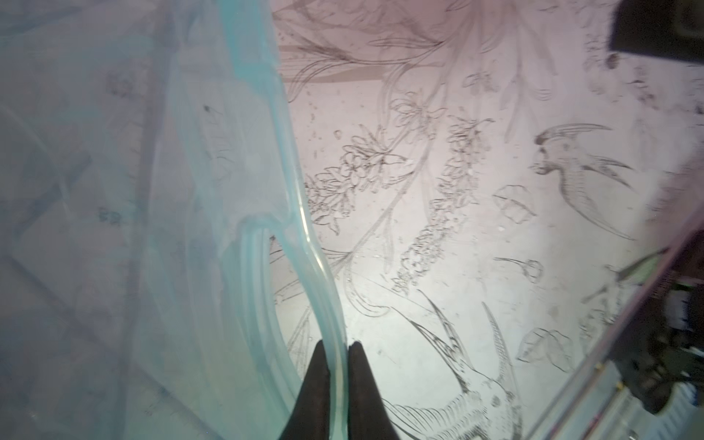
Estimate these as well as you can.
(1) In this picture, how far from the camera is the surface at x=335, y=90 in centimetres? No need to be exact. Digits only.
Solution: 19
(2) Find the depth of the surface at x=543, y=212. Use centimetres. No need to be exact. Digits only.
Solution: 23
(3) I need to know: is the surface at x=537, y=362 nearer the camera than the surface at x=86, y=220 is? Answer yes or no.
Solution: no
(4) From the camera, how far is the surface at x=142, y=230 in centimetres? No need to be exact. Digits only.
Solution: 15
(5) distance camera the surface at x=500, y=263
Use centimetres. No need to be exact. Digits only.
Solution: 22
(6) What's the distance from my viewpoint to the surface at x=484, y=170 in centimetres? No need to be exact. Digits only.
Solution: 22
(7) I'd like to know the distance between the surface at x=142, y=230 and the surface at x=543, y=212. Use centimetres. No need to be exact. Digits only.
Solution: 32
